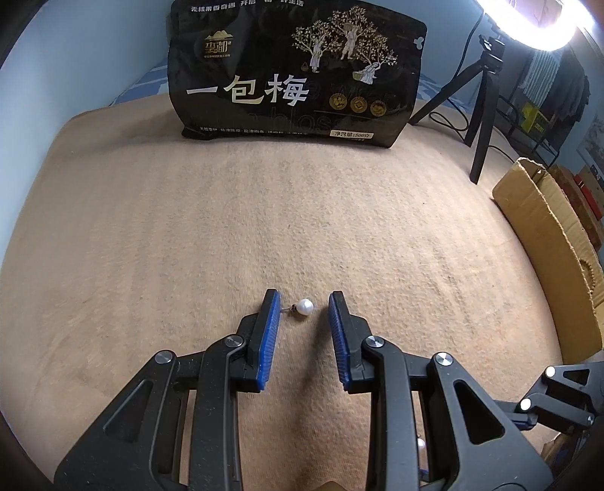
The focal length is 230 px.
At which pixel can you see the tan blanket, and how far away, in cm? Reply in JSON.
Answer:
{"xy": [188, 226], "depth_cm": 14.3}

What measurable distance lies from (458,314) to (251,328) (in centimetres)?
13.7

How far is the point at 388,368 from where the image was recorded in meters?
0.063

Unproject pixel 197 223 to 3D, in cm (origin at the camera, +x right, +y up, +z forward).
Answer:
(-7.1, 1.0, 14.5)

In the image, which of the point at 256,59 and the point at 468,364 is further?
the point at 256,59

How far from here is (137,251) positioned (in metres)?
0.126

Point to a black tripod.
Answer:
[483, 94]

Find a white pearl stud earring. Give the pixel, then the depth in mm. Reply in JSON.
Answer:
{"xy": [304, 306], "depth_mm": 120}

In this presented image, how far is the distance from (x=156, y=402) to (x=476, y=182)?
351 mm

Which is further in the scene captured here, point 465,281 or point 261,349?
point 465,281

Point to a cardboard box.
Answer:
[555,242]

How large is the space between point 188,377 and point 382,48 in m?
0.261

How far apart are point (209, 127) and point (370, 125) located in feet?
0.518

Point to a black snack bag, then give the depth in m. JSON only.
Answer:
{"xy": [293, 72], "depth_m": 0.166}

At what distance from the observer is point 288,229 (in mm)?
152

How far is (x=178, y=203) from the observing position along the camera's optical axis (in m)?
0.152

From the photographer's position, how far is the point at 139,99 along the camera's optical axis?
24.4 cm

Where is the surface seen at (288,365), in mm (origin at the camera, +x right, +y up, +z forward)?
(-7, -64, 106)

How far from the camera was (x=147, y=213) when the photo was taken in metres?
0.143

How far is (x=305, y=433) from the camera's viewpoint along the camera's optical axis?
85mm

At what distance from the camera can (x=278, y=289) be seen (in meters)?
0.128

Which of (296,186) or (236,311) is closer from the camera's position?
(236,311)
